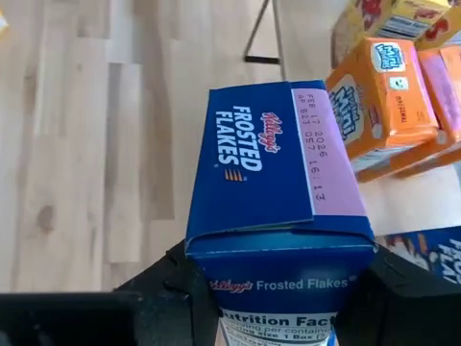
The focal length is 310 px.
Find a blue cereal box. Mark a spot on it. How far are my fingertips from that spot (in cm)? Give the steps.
Where the fingertips would meet: pixel (272, 226), depth ~ 10.9 cm
Blue cereal box: pixel (279, 241), depth ~ 6.9 cm
Ahead = object depth - fingertip depth = 6.9 - 10.9 = -4.0 cm
Right of the fingertips ~ -0.2 cm
Down from the fingertips ~ -0.3 cm
Total distance = sqrt(ahead**2 + right**2 + down**2) = sqrt((-4.0)**2 + (-0.2)**2 + (-0.3)**2) = 4.0 cm
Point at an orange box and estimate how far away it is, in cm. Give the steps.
Location: (382, 109)
Edge pixels: (361, 41), (398, 151)
Apparent size = sqrt((398 - 361)**2 + (151 - 41)**2) = 116 px
Physical size ~ 8.0 cm
Distance from the camera = focal length * physical size / apparent size = 310 * 8.0 / 116 = 21.4 cm
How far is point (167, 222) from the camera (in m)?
0.41
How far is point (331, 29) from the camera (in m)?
0.37
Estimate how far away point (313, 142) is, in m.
0.09
